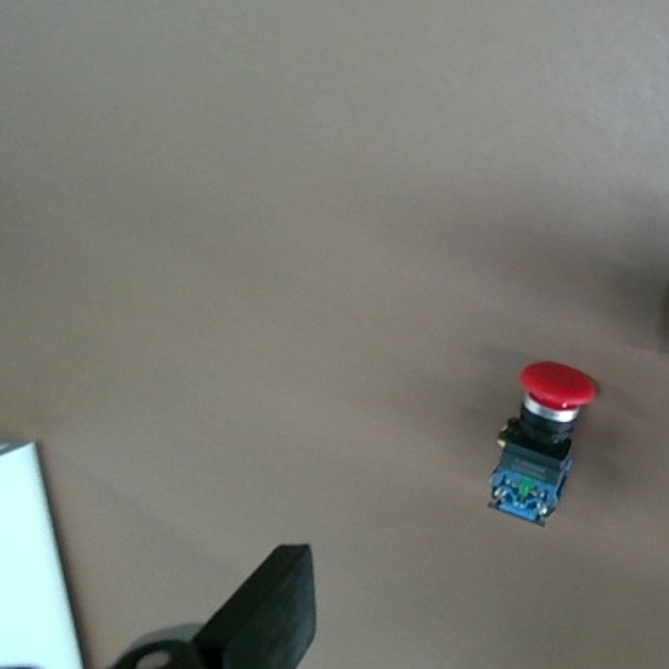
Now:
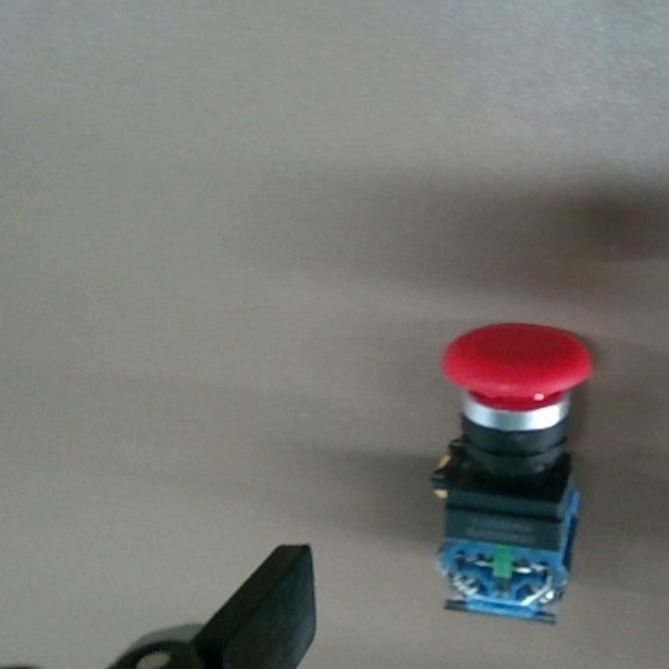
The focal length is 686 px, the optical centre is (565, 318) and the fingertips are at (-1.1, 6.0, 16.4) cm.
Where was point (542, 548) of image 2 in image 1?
[548, 483]
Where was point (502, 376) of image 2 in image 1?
[548, 390]
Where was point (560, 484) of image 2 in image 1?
[564, 452]
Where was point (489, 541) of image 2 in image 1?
[521, 474]
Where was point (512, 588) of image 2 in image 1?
[526, 502]
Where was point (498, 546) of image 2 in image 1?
[525, 477]
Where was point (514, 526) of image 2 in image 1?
[536, 468]
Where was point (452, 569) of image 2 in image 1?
[497, 485]
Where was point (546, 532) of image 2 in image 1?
[552, 475]
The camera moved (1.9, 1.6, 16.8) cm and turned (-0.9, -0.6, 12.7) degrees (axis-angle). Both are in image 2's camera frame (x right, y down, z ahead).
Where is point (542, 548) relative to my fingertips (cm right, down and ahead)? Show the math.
In image 1: (548, 483)
Lens distortion: small
Without the rotation = (548, 483) rotated by (0.9, 0.6, -12.7) degrees = (591, 471)
Parallax in y = 471 - 548 = -77 px
Pixels from centre = 471 - 318 = 153 px
Depth = (focal length * move down - pixels from centre * move ahead) / parallax = (686 * 1.6 - 153 * 16.8) / (-77) = (1097.6 - 2570.4) / (-77) = -1472.8 / (-77) = 19.1 cm
Right of the camera = (x - centre x) * depth / focal length = (542 - 565) * 19.1 / 686 = -0.6 cm
Down from the camera = (y - centre y) * depth / focal length = (548 - 318) * 19.1 / 686 = 6.4 cm
Offset = (right, down, depth) - fingertips = (-0.6, 6.4, 19.1) - (-1.1, 6.0, 16.4) = (0.5, 0.4, 2.7) cm
Between the fingers? no
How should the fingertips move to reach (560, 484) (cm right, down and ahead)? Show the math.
In image 1: (564, 452)
Lens distortion: small
Without the rotation = (564, 452) rotated by (0.9, 0.6, -12.7) degrees = (599, 437)
Parallax in y = 437 - 484 = -47 px
Pixels from centre = 437 - 318 = 119 px
Depth = (focal length * move down - pixels from centre * move ahead) / parallax = (686 * 1.6 - 119 * 16.8) / (-47) = (1097.6 - 1999.2) / (-47) = -901.6 / (-47) = 19.2 cm
Right of the camera = (x - centre x) * depth / focal length = (560 - 565) * 19.2 / 686 = -0.1 cm
Down from the camera = (y - centre y) * depth / focal length = (484 - 318) * 19.2 / 686 = 4.6 cm
Offset = (right, down, depth) - fingertips = (-0.1, 4.6, 19.2) - (-1.1, 6.0, 16.4) = (1.0, -1.4, 2.8) cm
Between the fingers? no
